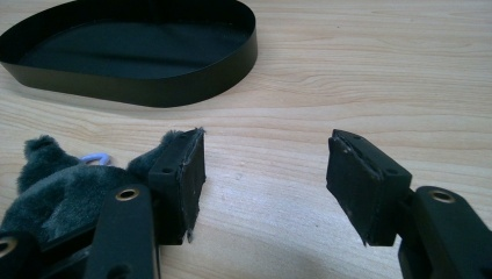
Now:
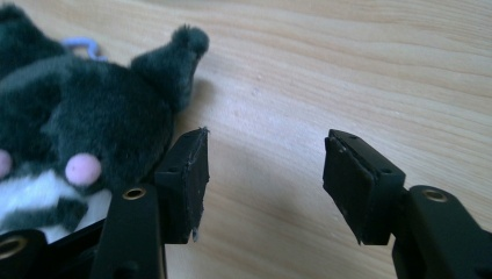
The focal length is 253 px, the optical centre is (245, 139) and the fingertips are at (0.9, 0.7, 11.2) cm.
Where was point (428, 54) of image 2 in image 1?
[394, 120]
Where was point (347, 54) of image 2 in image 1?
[319, 132]
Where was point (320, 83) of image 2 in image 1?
[298, 160]
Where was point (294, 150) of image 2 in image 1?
[279, 226]
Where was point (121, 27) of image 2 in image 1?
[129, 141]
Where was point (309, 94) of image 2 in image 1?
[288, 172]
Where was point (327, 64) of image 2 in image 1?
[303, 143]
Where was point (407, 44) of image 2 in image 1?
[373, 116]
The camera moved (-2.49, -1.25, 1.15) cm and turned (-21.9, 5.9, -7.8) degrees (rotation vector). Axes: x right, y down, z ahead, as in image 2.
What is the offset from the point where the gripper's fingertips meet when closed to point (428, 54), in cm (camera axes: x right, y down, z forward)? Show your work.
In image 1: (394, 120)
Lens distortion: small
Corrected for the turn = (394, 120) rotated by (21.9, -5.9, 7.8) degrees = (380, 40)
Disparity in x = 380 - 428 = -48 px
Pixels from centre = 380 - 245 = 135 px
Depth = (focal length * move right - pixels from centre * move ahead) / disparity = (253 * (-2.49) - 135 * 1.15) / (-48) = (-629.97 - 155.25) / (-48) = -785.22 / (-48) = 16.4 cm
Right of the camera ~ 12.0 cm
Down from the camera ~ -5.6 cm
Offset = (right, down, depth) - fingertips = (12.0, -5.6, 16.4) - (0.9, 0.7, 11.2) = (11.1, -6.3, 5.2) cm
Between the fingers? no
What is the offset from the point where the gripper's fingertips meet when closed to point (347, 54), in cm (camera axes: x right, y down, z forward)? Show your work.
In image 1: (319, 132)
Lens distortion: small
Corrected for the turn = (319, 132) rotated by (21.9, -5.9, 7.8) degrees = (303, 40)
Disparity in x = 303 - 347 = -44 px
Pixels from centre = 303 - 245 = 58 px
Depth = (focal length * move right - pixels from centre * move ahead) / disparity = (253 * (-2.49) - 58 * 1.15) / (-44) = (-629.97 - 66.7) / (-44) = -696.67 / (-44) = 15.8 cm
Right of the camera = (x - centre x) * depth / focal length = (347 - 245) * 15.8 / 253 = 6.4 cm
Down from the camera = (y - centre y) * depth / focal length = (54 - 139) * 15.8 / 253 = -5.3 cm
Offset = (right, down, depth) - fingertips = (6.4, -5.3, 15.8) - (0.9, 0.7, 11.2) = (5.5, -6.0, 4.6) cm
Between the fingers? no
